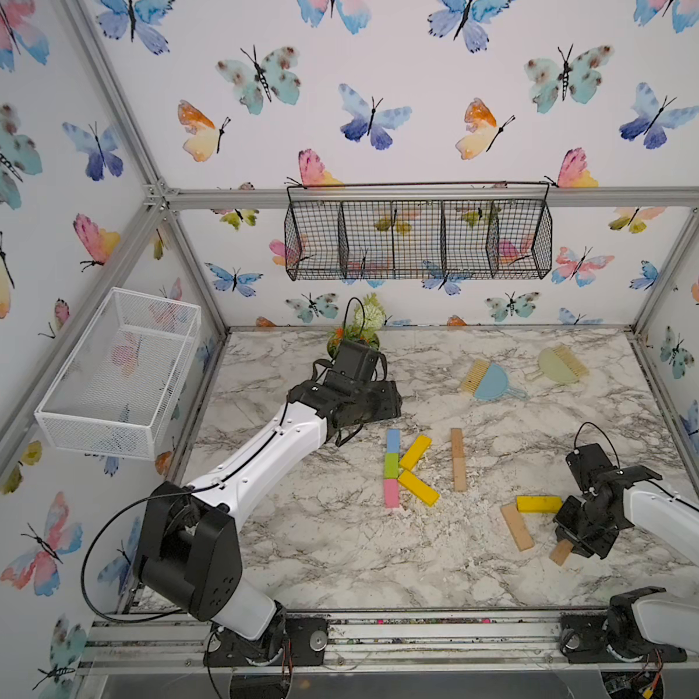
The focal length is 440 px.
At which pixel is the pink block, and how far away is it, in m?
(391, 488), 0.931 m
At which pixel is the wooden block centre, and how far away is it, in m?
(521, 535), 0.867 m
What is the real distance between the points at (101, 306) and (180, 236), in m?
0.36
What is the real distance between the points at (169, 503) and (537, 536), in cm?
68.8
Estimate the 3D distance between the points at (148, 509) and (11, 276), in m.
0.47
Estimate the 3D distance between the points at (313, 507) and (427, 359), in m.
0.47
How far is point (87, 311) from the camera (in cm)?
71.1
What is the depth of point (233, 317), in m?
1.25
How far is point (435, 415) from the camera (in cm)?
105.9
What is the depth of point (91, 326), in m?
0.69
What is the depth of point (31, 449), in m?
0.67
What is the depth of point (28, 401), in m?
0.59
